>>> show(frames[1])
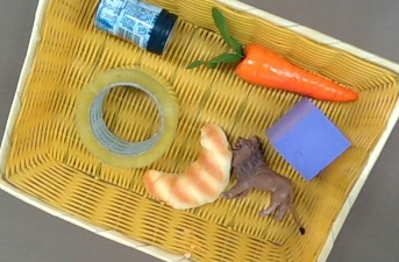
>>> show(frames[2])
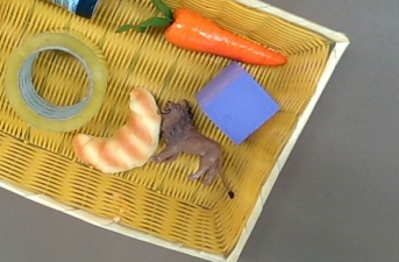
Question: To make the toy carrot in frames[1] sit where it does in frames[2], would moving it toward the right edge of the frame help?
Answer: no

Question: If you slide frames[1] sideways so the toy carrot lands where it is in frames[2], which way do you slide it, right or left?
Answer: left

